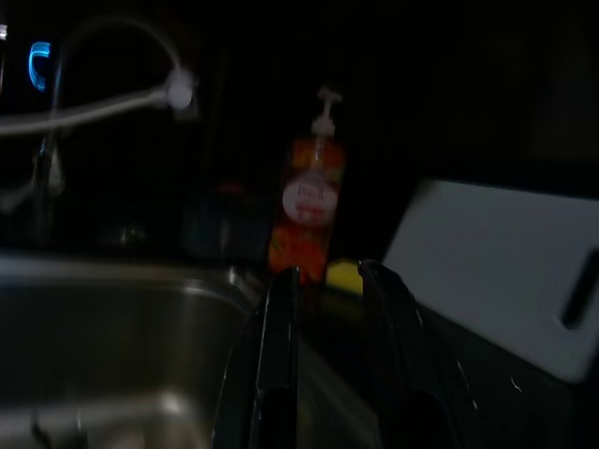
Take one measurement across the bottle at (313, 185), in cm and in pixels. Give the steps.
Actual span ≈ 8.5 cm
Opposite edges: (282, 179), (338, 190)
Span in pixels = sqrt((338 - 282)^2 + (190 - 179)^2) = 57 px
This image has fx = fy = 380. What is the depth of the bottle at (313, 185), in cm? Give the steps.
Depth = focal length * actual span / span in pixels = 380 * 8.5 / 57 = 56.7 cm
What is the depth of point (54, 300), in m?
0.488
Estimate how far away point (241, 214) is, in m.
0.618
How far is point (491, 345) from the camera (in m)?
0.484
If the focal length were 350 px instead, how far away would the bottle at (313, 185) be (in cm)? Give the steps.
Depth = focal length * actual span / span in pixels = 350 * 8.5 / 57 = 52.2 cm
